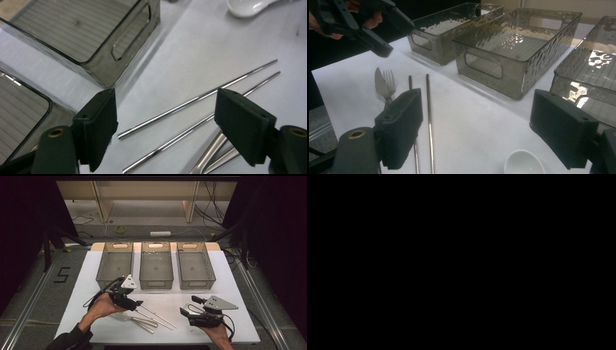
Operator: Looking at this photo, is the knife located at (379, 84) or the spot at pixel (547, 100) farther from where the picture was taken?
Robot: knife located at (379, 84)
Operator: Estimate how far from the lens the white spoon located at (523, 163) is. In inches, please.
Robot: 6.7
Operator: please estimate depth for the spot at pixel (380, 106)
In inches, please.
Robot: 11.5
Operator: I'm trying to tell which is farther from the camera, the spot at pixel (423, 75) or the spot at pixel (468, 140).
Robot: spot at pixel (423, 75)
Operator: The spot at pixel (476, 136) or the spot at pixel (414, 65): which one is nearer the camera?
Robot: spot at pixel (476, 136)
